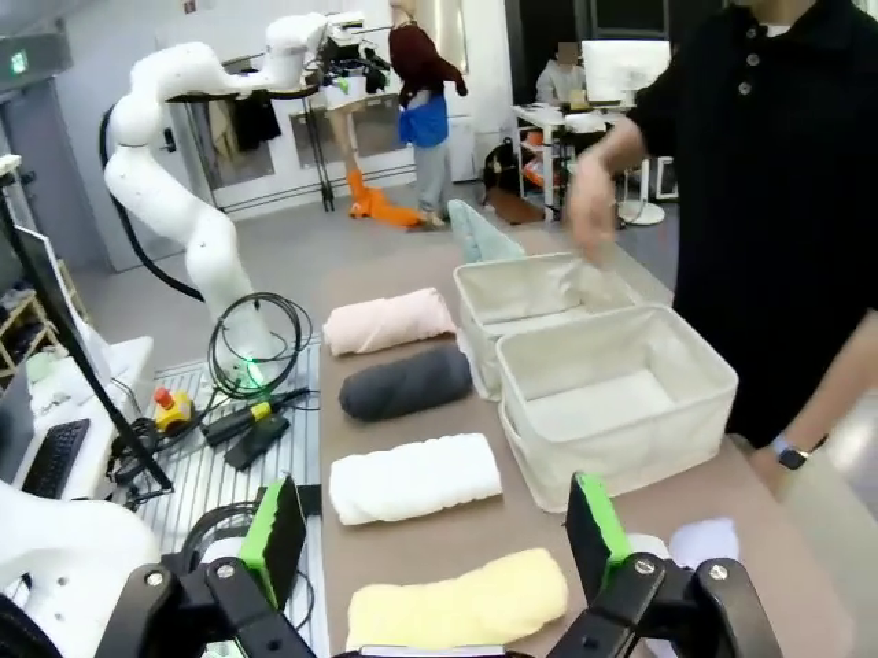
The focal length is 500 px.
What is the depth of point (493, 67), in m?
3.972
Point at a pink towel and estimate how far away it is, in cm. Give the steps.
Location: (373, 325)
Endpoints: (323, 336), (447, 309)
Span in the image = √((447 − 323)² + (336 − 309)²) = 127 px
Real span ≈ 24.2 cm
Depth = focal length × real span ÷ span in the image = 500 × 24.2 ÷ 127 = 95.3 cm
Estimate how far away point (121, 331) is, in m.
3.010
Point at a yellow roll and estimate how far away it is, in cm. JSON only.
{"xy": [498, 603], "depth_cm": 45.5}
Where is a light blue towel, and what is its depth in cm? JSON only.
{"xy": [483, 240], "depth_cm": 107.2}
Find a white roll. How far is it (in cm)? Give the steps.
Location: (409, 480)
Endpoints: (329, 496), (495, 463)
Span in the image = √((495 − 329)² + (496 − 463)²) = 169 px
Real span ≈ 21.5 cm
Depth = focal length × real span ÷ span in the image = 500 × 21.5 ÷ 169 = 63.6 cm
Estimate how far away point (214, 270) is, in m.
0.932
